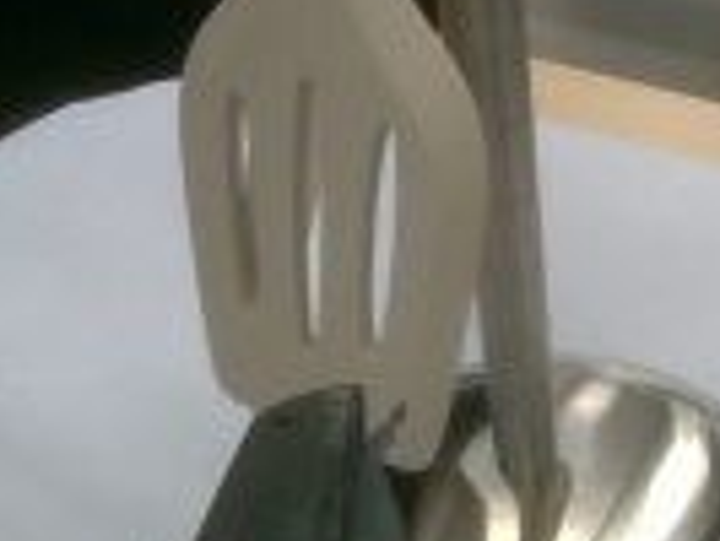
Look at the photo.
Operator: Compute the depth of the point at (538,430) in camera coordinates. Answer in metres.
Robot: 0.329 m.
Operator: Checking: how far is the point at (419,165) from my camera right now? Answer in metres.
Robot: 0.206 m.
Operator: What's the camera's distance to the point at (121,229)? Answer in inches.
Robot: 21.1 in.
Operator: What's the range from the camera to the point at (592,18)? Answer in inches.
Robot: 92.1 in.
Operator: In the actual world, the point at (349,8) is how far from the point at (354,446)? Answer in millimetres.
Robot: 118 mm.
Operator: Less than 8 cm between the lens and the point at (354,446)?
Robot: No.
